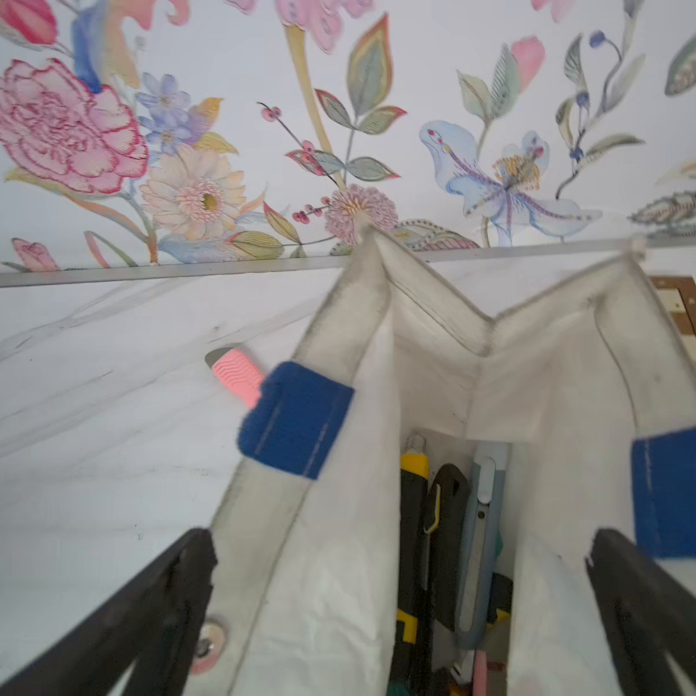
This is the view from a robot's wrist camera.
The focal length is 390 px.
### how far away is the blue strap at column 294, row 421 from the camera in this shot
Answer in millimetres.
Maybe 153 mm.

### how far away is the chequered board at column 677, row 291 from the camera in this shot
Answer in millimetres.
Maybe 384 mm.

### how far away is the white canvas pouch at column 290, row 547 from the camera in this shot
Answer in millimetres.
Maybe 151 mm.

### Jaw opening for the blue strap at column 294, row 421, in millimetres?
I'd put it at 34 mm.

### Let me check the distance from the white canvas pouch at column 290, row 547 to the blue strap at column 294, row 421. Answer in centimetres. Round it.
Looks like 4 cm.

